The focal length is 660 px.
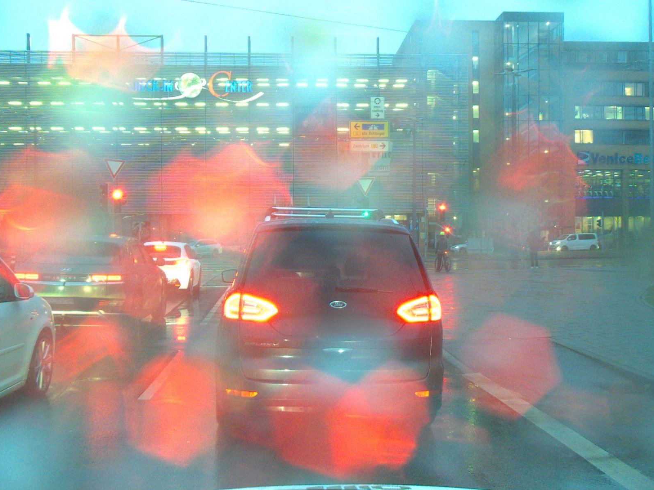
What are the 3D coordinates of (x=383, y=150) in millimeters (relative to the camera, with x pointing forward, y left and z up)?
(27176, -2313, 3711)

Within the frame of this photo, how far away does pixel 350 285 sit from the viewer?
476 cm

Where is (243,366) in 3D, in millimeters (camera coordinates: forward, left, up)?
(4641, 585, -813)

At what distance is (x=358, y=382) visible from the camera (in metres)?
4.65

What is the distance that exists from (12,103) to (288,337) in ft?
281

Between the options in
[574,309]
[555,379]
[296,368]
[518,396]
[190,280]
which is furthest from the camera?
[190,280]

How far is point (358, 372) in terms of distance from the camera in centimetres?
466

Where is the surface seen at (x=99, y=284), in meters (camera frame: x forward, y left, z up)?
(9.67, 3.34, -0.55)

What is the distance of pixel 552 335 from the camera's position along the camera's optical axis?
34.1ft

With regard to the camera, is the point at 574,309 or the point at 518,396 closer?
the point at 518,396

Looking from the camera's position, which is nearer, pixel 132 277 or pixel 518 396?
pixel 518 396

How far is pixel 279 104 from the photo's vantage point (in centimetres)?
2683

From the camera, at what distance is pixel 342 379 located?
4649mm

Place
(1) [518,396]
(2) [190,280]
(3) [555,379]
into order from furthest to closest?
(2) [190,280], (3) [555,379], (1) [518,396]

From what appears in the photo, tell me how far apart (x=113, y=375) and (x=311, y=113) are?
1895 cm

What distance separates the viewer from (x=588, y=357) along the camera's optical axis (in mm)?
8857

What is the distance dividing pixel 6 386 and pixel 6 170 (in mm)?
83061

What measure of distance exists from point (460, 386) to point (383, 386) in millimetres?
553

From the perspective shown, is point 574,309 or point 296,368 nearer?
point 296,368

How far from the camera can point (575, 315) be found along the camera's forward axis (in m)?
12.0

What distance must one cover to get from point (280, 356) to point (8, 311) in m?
2.51

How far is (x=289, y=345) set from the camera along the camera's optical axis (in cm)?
468

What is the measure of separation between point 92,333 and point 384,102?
64.5 ft
